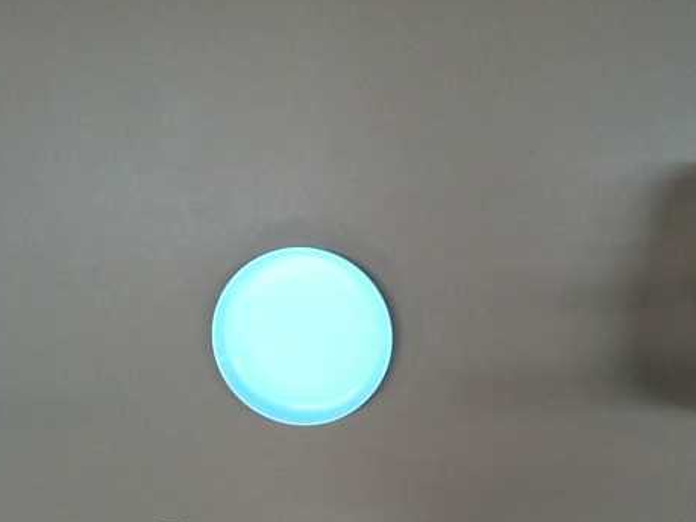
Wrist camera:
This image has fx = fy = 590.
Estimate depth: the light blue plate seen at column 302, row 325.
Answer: 61.9 centimeters
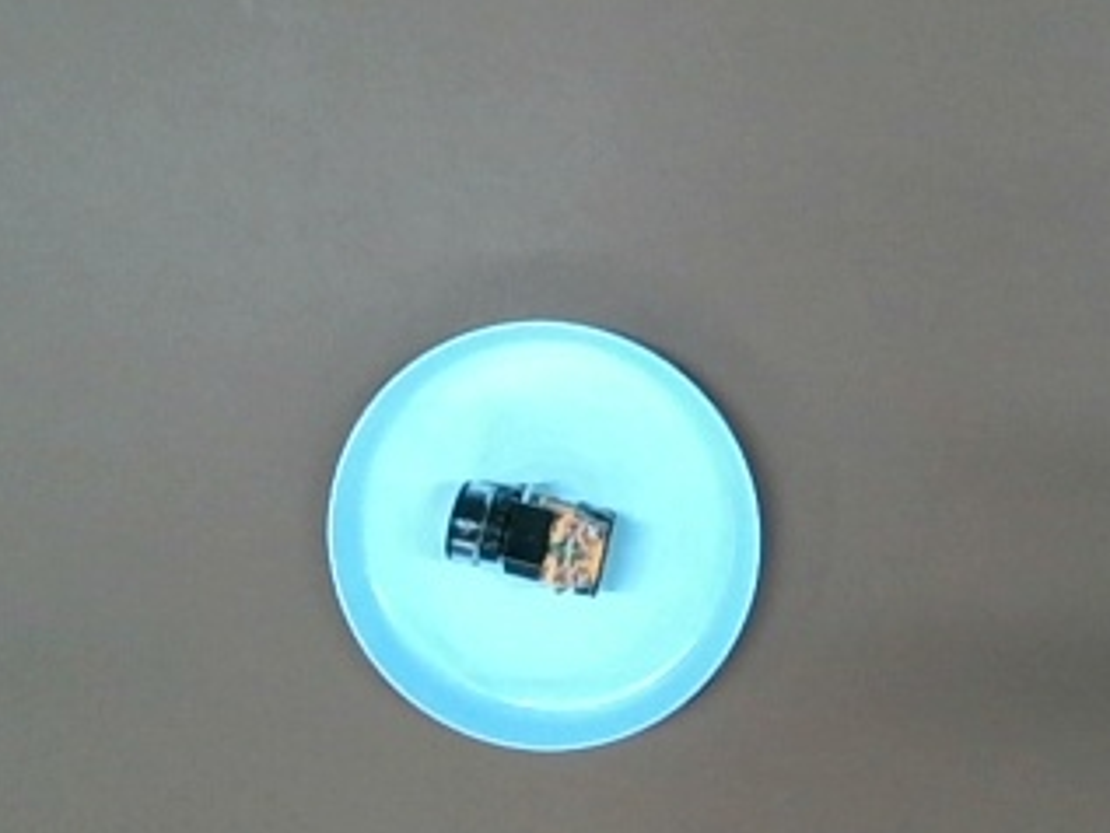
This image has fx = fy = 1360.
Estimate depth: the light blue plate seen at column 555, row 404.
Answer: 58.6 centimeters
